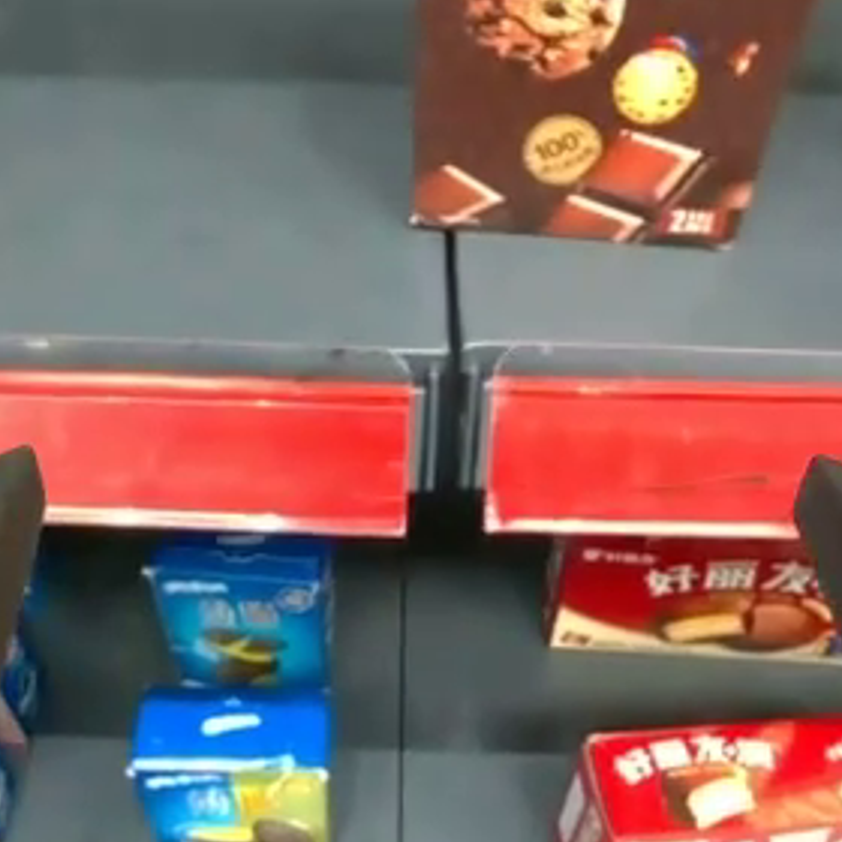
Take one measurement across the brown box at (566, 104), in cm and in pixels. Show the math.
Real size: about 9.1 cm
Endpoints: (413, 101), (773, 110)
Size in the image = sqrt((773 - 413)^2 + (110 - 101)^2) = 360 px
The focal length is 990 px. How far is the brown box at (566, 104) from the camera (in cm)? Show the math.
Distance = focal length * real size / size in the image = 990 * 9.1 / 360 = 25.0 cm
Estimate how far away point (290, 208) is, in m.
0.295
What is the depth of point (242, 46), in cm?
36.3
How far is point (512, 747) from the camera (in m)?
0.616
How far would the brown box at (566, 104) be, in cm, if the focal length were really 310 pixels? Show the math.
Distance = focal length * real size / size in the image = 310 * 9.1 / 360 = 7.8 cm
